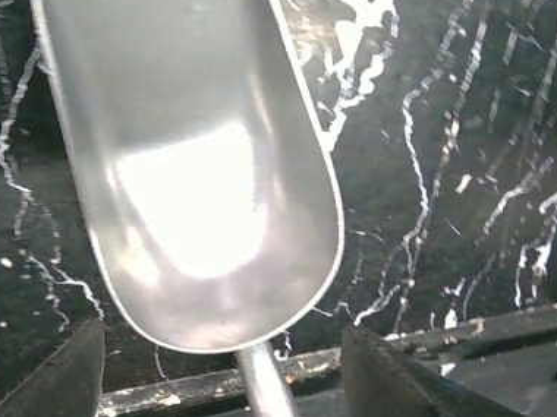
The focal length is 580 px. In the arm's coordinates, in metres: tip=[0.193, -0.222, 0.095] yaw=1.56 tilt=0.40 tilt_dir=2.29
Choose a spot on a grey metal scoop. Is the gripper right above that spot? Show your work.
Grey metal scoop: pixel (201, 166)
Going straight down, the gripper lands at: (161, 204)
Offset right in the image ≈ 0.015 m
Offset up in the image ≈ 0.013 m
Image right, in the arm's axes = (cos(yaw), sin(yaw)) = (cos(1.56), sin(1.56)) = (0.011, 1.000)
Image up, in the arm's axes = (-sin(yaw), cos(yaw)) = (-1.000, 0.011)
Move = offset right × image right + offset up × image up = 0.015 × (0.011, 1.000) + 0.013 × (-1.000, 0.011) = (-0.013, 0.015) m
New position = tip + move = (0.193, -0.222) + (-0.013, 0.015) = (0.180, -0.207) m
Length of the move = √((-0.013)² + 0.015²) = 0.01985 m
Lined up (within 0.02 m)? 0.01985 < 0.02, so yes
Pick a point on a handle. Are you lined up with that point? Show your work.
Handle: pixel (270, 394)
Going straight down, the gripper lands at: (161, 204)
Offset right in the image ≈ 0.034 m
Offset up in the image ≈ -0.077 m
Image right, in the arm's axes = (cos(yaw), sin(yaw)) = (cos(1.56), sin(1.56)) = (0.011, 1.000)
Image up, in the arm's axes = (-sin(yaw), cos(yaw)) = (-1.000, 0.011)
Move = offset right × image right + offset up × image up = 0.034 × (0.011, 1.000) + (-0.077) × (-1.000, 0.011) = (0.077, 0.033) m
New position = tip + move = (0.193, -0.222) + (0.077, 0.033) = (0.270, -0.189) m
Length of the move = √(0.077² + 0.033²) = 0.084 m
Lined up (within 0.02 m)? 0.084 ≥ 0.02, so no
